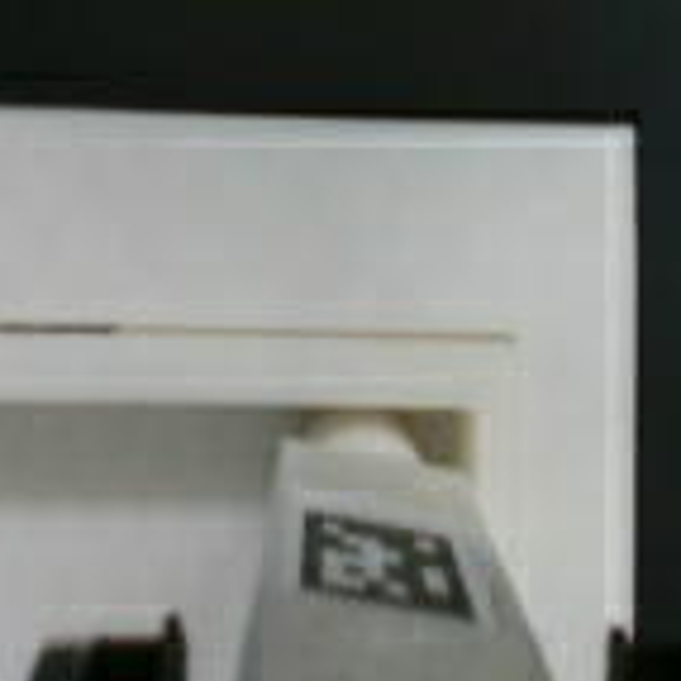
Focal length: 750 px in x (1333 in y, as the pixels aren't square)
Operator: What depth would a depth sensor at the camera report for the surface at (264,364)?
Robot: 12.6 cm
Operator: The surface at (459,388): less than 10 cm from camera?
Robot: Nope
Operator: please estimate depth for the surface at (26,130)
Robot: 12.4 cm
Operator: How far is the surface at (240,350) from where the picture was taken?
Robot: 12.6 cm
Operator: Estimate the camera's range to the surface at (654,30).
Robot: 15.3 cm
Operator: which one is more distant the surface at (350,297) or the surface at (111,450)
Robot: The surface at (111,450)
